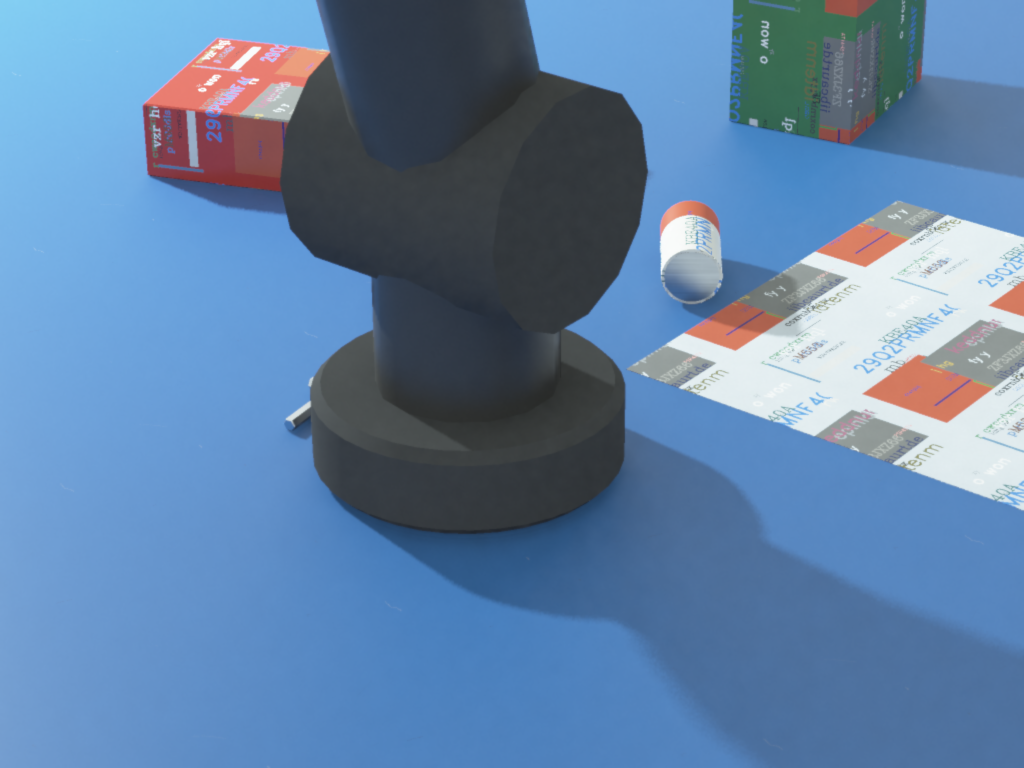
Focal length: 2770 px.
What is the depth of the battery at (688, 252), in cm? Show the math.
Actual size ≈ 2.5 cm
Endpoints: (661, 253), (720, 251)
Size in the image = sqrt((720 - 661)^2 + (253 - 251)^2) = 59 px
Depth = focal length * actual size / size in the image = 2770 * 2.5 / 59 = 117.4 cm
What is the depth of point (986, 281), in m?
1.20
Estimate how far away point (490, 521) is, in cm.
100.9
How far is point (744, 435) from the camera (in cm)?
108.0
